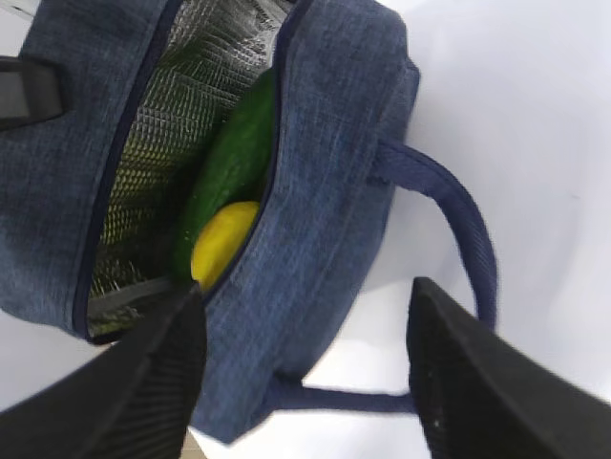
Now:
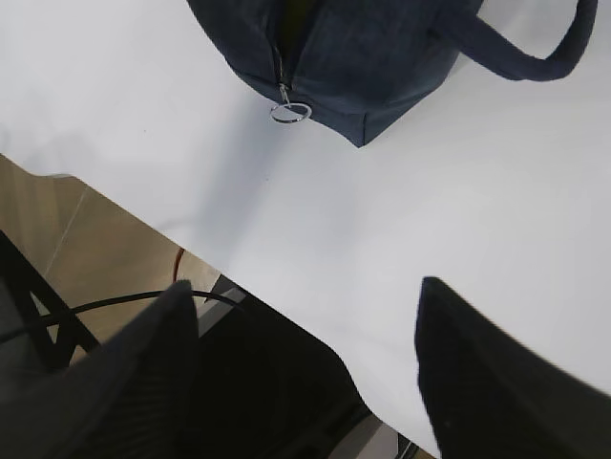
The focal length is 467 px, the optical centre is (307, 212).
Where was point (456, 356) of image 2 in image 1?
on the gripper
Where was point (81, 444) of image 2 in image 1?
on the gripper
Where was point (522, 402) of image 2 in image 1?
on the gripper
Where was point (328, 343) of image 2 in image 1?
out of view
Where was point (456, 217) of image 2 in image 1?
out of view
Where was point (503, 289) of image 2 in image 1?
out of view
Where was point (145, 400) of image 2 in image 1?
on the gripper
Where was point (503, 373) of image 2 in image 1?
on the gripper
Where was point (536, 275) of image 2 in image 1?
out of view
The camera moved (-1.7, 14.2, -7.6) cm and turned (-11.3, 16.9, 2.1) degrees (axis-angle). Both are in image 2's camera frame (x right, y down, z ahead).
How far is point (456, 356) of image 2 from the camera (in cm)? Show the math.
Same point in image 1: it moves with the camera, so can't triangulate
Depth ≈ 9.3 cm
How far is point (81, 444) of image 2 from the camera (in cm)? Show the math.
Same point in image 1: it moves with the camera, so can't triangulate
Depth ≈ 6.2 cm
